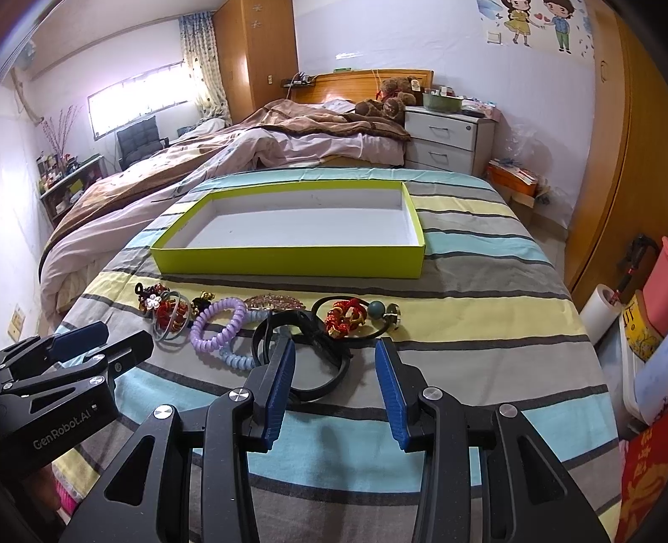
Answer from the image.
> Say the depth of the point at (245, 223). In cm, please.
31.6 cm
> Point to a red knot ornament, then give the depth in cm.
(346, 318), 16.4 cm
